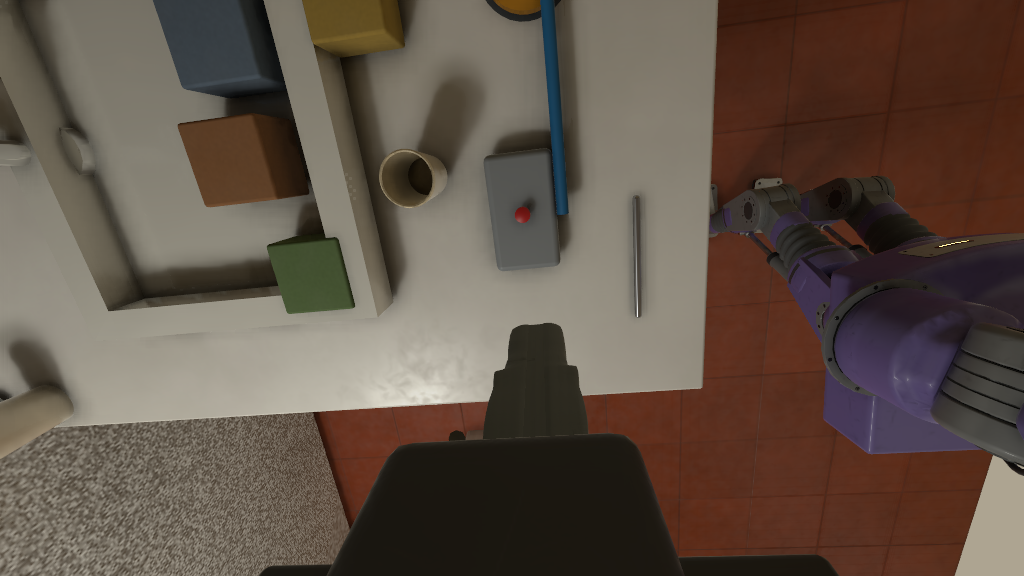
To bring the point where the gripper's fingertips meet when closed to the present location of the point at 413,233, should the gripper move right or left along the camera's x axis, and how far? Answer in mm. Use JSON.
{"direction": "left", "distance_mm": 139}

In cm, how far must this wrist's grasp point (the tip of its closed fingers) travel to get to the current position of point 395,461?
12.3

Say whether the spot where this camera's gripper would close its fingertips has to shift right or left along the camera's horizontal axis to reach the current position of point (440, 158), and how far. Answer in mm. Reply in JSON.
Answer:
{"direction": "left", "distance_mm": 98}

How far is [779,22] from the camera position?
1.148 meters

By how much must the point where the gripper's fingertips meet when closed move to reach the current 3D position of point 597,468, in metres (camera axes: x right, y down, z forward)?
(-0.002, -0.004, -0.125)

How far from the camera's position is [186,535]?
3.461 feet

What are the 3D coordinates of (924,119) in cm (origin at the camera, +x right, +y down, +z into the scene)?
(127.3, -52.0, 120.1)

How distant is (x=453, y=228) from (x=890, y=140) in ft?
4.952

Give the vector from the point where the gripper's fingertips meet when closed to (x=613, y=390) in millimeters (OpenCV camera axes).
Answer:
(135, 124, 393)

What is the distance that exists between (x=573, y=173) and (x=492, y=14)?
7.57 inches

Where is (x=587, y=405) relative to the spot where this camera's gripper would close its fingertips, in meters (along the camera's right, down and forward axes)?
(0.299, 0.459, 1.430)

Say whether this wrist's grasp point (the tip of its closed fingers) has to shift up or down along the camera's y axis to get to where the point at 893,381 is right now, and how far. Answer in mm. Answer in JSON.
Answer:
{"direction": "down", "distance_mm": 85}

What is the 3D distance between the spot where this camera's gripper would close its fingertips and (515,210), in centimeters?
31.4

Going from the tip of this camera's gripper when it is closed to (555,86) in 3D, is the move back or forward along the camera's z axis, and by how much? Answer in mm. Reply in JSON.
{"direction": "forward", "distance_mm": 247}

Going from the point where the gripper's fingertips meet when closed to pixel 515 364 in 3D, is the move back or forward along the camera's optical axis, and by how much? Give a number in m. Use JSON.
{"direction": "back", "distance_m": 0.036}

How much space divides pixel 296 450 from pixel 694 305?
1.597 m

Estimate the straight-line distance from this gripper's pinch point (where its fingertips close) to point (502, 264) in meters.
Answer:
0.319

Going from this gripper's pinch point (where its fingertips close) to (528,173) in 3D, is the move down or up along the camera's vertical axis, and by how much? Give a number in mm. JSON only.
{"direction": "up", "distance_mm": 154}

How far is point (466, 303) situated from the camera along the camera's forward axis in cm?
53.3

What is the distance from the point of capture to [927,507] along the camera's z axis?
64.60 inches
